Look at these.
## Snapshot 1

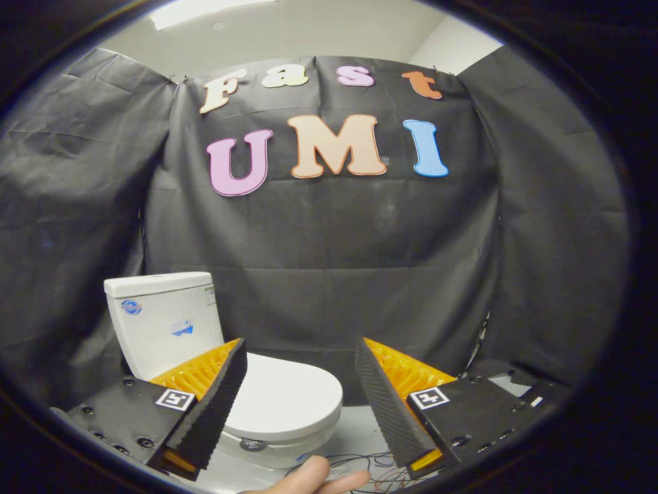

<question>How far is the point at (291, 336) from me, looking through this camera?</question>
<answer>78.8 centimetres.</answer>
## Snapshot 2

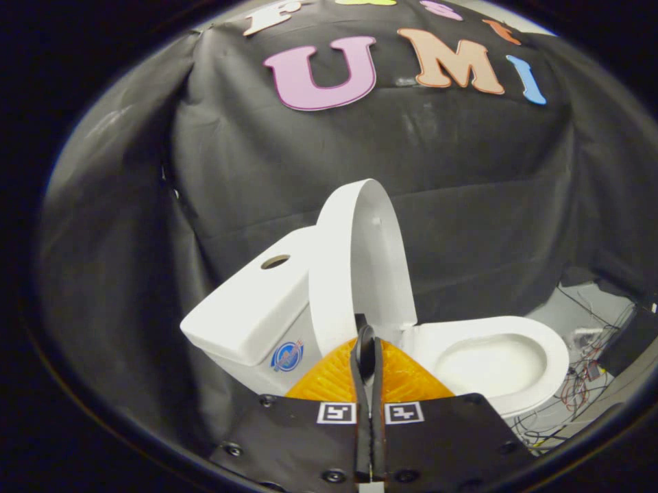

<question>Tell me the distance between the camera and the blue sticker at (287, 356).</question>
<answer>20.4 centimetres.</answer>
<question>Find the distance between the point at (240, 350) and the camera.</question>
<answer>16.1 centimetres.</answer>
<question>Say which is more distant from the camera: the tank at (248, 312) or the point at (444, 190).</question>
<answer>The point at (444, 190).</answer>
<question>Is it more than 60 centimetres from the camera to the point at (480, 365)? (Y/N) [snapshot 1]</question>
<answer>Y.</answer>
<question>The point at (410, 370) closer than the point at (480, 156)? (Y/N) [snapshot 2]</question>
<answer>Y.</answer>
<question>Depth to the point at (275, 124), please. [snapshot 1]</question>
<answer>75.1 centimetres.</answer>
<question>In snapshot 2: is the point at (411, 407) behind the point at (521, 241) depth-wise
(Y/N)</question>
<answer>N.</answer>
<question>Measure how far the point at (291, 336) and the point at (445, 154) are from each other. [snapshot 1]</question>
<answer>105.0 centimetres.</answer>
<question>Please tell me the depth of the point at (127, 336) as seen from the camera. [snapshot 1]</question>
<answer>31.9 centimetres.</answer>
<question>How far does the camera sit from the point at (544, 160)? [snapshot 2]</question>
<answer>48.8 centimetres.</answer>
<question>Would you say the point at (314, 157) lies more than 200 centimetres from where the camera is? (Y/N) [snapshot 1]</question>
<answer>N.</answer>
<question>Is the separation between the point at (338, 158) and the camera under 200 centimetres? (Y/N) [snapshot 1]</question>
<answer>Y.</answer>
